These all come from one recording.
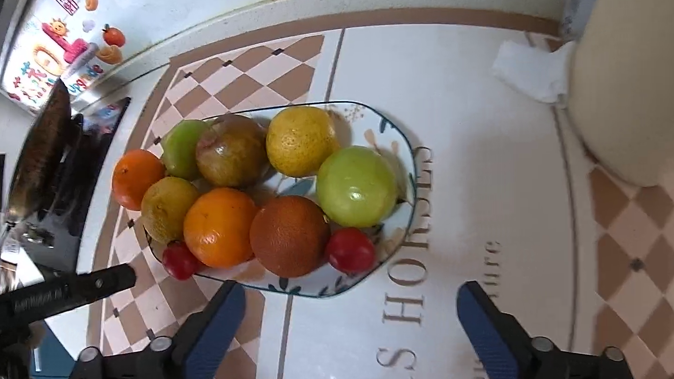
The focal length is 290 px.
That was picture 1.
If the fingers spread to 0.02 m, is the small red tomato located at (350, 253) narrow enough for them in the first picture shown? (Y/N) N
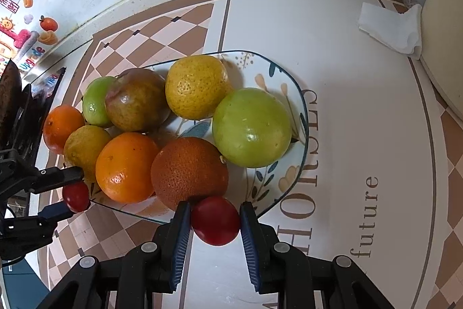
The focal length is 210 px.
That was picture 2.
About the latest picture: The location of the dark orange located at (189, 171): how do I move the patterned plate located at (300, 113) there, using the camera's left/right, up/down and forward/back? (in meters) 0.078 m to the left, then 0.039 m down, then 0.012 m back
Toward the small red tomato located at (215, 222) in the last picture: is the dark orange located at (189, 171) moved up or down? down
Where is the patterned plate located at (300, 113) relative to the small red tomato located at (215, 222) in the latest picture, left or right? right
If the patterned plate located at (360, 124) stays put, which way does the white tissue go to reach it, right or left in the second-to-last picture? left
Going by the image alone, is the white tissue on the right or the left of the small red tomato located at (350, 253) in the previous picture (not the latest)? right
